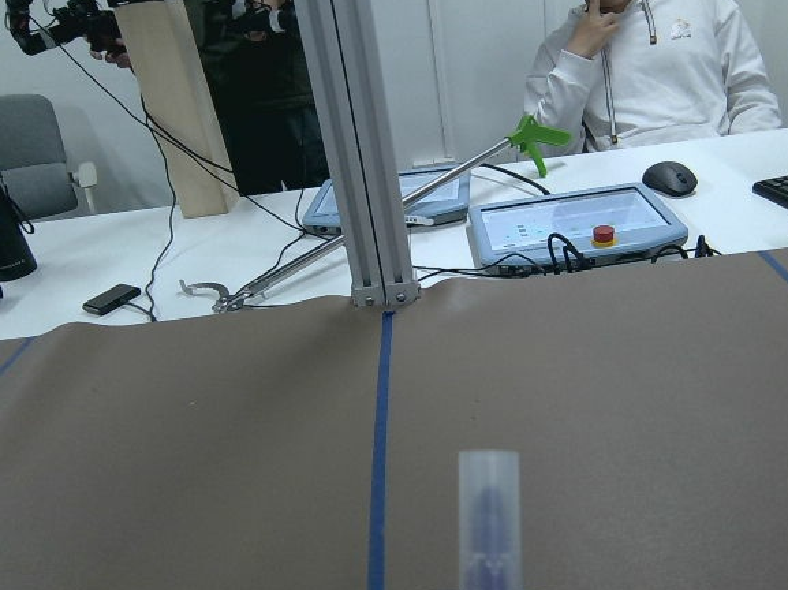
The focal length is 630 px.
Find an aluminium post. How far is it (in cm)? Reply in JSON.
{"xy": [362, 139], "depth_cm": 56.8}
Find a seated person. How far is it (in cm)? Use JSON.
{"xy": [650, 58], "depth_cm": 150.3}
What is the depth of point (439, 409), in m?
0.512
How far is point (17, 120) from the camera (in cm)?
223.1
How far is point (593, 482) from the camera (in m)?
0.426
